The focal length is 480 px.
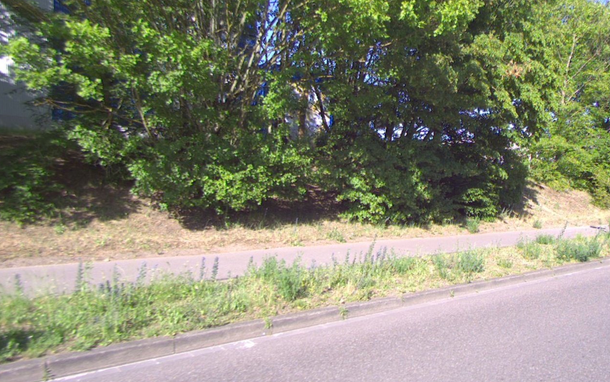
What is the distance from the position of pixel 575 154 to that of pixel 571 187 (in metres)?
1.88

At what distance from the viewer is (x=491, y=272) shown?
7.87 meters

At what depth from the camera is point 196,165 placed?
1141 centimetres

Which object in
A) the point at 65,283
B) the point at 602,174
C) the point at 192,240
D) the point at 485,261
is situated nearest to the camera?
the point at 65,283

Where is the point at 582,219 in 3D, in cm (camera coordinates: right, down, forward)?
(1125, 109, 1833)

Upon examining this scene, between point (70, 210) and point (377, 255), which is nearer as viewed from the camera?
point (377, 255)

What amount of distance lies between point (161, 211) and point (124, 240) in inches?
67.3

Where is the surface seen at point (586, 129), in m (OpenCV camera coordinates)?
(16.02, -3.38, 25.77)

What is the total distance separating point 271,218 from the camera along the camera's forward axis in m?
11.9

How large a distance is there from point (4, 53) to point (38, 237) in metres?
3.32

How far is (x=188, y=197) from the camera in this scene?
34.1 feet

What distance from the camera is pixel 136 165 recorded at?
1175cm

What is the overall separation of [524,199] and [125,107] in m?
15.4

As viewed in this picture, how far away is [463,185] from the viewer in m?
15.4

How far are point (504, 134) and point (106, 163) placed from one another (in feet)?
39.9

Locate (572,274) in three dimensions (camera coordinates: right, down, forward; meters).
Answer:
(4.96, 1.48, 8.39)

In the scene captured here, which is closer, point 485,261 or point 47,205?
point 485,261

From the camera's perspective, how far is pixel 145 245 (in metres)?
9.08

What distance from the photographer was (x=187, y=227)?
34.5 feet

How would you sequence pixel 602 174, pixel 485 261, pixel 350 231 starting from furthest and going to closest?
pixel 602 174, pixel 350 231, pixel 485 261

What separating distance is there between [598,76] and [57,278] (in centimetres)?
2938

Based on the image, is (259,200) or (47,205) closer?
(47,205)

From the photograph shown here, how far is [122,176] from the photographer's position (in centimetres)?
1155
